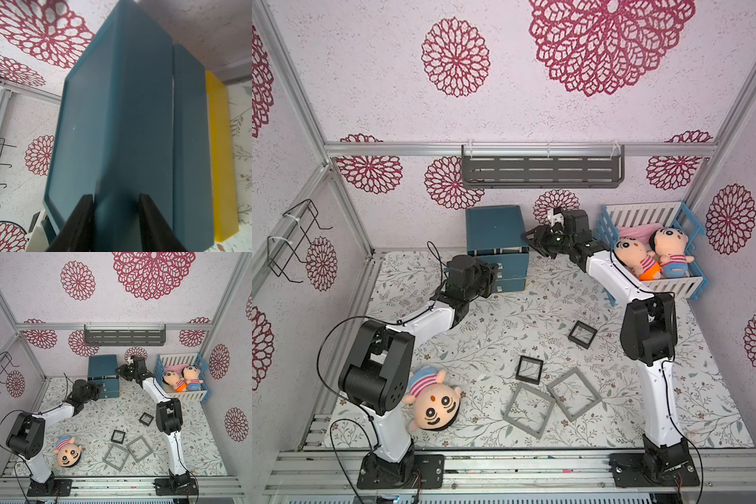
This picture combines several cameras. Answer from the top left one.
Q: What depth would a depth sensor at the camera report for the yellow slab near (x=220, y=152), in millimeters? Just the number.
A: 193
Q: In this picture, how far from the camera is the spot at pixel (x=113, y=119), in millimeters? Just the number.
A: 94
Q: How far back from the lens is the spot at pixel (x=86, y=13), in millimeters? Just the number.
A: 213
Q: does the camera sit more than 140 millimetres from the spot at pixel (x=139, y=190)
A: no
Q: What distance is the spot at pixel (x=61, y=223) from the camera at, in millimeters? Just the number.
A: 140
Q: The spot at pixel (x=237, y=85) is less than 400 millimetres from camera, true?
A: yes
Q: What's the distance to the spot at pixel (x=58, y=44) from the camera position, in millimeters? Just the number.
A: 289
